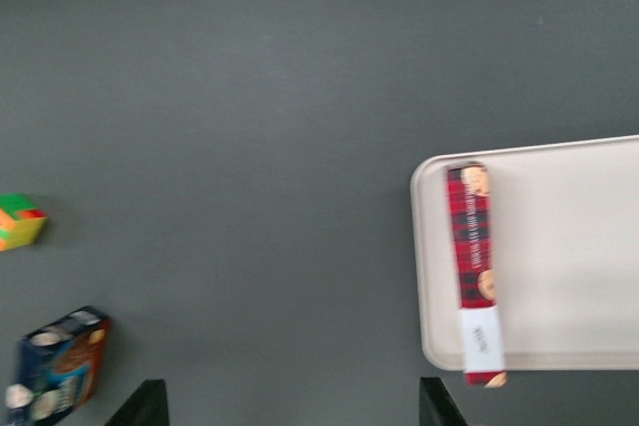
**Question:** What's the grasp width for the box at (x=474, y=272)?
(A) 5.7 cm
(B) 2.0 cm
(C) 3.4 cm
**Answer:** C

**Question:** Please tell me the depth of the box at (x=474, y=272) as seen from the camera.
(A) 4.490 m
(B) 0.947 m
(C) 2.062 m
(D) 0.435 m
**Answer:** D

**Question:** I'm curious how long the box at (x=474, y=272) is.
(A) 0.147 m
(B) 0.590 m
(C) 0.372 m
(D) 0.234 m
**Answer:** D

